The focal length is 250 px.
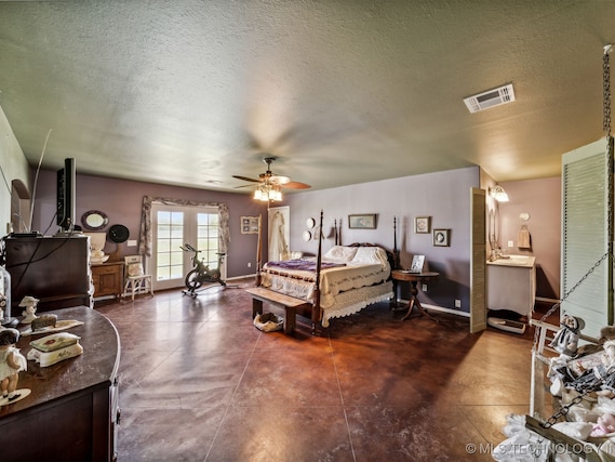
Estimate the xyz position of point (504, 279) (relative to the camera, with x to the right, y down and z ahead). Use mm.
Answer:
(3035, 744, 3783)

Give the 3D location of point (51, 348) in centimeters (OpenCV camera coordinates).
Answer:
(-107, 50, 112)

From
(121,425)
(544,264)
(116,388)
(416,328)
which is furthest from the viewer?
(544,264)

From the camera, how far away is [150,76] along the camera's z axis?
5.87 ft

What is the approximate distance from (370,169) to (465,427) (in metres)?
3.55

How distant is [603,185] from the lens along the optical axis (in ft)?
5.37

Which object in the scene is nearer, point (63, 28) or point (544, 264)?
point (63, 28)

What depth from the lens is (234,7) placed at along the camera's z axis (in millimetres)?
1215

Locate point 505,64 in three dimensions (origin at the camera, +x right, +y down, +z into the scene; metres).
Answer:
(1.23, -1.03, 1.52)

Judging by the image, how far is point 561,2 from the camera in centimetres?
112

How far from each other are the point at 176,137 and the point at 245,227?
4.57m

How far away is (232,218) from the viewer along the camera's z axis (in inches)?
282

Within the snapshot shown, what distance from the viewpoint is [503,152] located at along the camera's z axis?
322cm

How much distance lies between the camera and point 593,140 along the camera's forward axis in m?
2.71

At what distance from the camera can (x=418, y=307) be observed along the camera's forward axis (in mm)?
4116

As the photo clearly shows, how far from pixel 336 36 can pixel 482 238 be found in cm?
341

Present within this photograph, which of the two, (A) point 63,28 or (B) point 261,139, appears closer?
(A) point 63,28

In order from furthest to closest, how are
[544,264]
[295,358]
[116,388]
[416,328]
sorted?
[544,264], [416,328], [295,358], [116,388]

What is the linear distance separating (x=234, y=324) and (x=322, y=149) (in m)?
2.82

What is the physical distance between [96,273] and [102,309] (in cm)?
71

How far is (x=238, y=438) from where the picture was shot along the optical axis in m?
1.75

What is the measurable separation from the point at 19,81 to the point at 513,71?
339cm

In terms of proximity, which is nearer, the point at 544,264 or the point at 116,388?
the point at 116,388
